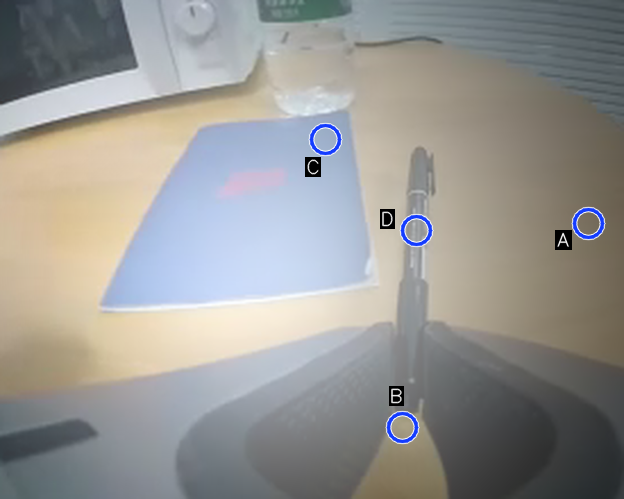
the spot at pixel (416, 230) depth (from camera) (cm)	14.7
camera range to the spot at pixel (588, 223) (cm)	16.1
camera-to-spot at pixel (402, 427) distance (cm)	12.3
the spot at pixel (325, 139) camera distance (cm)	28.0
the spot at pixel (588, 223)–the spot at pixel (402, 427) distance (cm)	15.6
